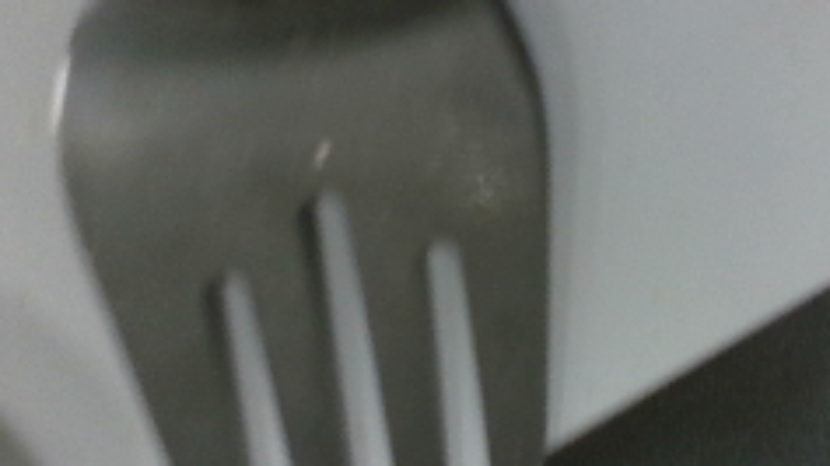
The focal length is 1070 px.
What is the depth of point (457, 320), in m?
0.114
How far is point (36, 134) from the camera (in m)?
0.093
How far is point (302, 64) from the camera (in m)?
0.078
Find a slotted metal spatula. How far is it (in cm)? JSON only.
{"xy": [264, 103], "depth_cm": 7.9}
